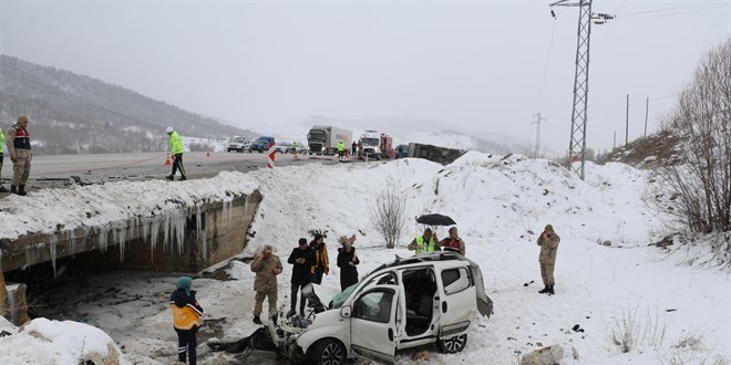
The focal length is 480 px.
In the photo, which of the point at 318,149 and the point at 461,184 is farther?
the point at 318,149

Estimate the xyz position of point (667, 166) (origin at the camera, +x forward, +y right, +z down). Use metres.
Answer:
(16.73, 10.61, -0.56)

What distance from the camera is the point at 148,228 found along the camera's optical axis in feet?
39.4

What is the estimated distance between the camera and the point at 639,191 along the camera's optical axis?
2434 centimetres

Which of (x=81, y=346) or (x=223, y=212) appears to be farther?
(x=223, y=212)

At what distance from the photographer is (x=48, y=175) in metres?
14.2

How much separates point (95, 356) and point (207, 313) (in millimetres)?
6675

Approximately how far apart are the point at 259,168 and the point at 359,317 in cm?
1482

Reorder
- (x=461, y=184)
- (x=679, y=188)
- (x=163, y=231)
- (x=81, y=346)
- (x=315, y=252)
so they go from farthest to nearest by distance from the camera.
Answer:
(x=461, y=184)
(x=679, y=188)
(x=163, y=231)
(x=315, y=252)
(x=81, y=346)

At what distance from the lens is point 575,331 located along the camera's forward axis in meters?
10.1

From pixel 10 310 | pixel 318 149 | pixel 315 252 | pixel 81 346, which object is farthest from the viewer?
pixel 318 149

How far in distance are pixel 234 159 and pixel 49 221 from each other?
20.0 meters

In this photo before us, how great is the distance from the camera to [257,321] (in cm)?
1062

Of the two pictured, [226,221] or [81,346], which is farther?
[226,221]

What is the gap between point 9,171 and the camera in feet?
52.6

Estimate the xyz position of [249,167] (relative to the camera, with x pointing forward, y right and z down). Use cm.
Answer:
(2236, -544, -70)

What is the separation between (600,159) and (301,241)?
55.2 metres

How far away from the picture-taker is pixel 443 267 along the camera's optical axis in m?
8.77

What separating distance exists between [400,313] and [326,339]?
1327 millimetres

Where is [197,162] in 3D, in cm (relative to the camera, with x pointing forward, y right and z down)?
(2533, -893, -109)

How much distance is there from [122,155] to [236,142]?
1274 cm

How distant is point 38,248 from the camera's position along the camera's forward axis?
340 inches

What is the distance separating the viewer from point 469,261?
9227mm
